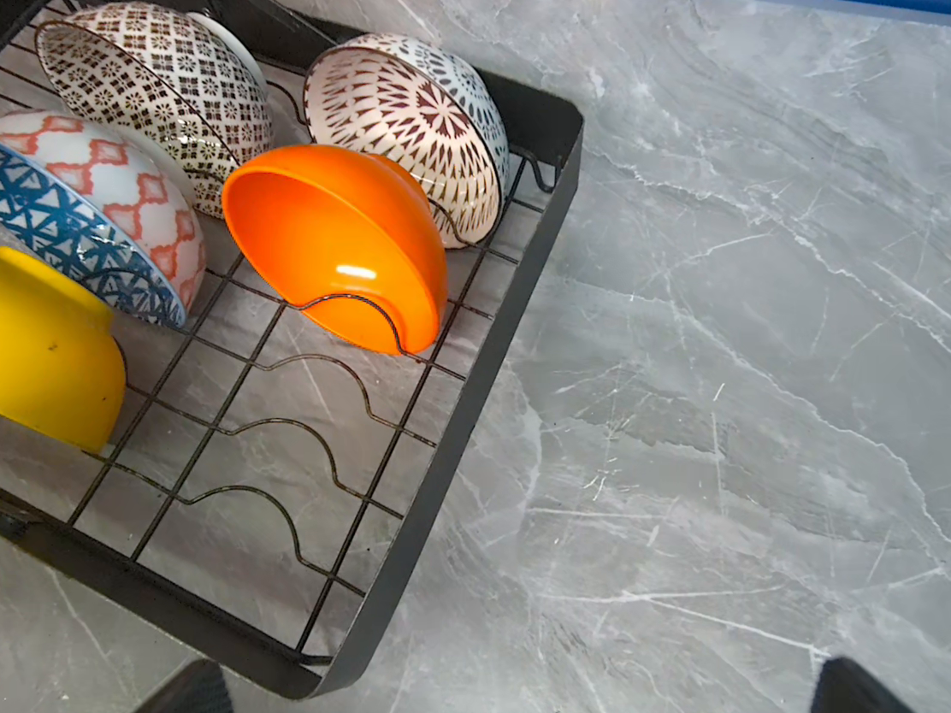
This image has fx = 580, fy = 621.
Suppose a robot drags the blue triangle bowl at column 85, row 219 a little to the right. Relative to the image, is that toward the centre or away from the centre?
toward the centre
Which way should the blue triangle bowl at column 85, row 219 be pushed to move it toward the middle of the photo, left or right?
right
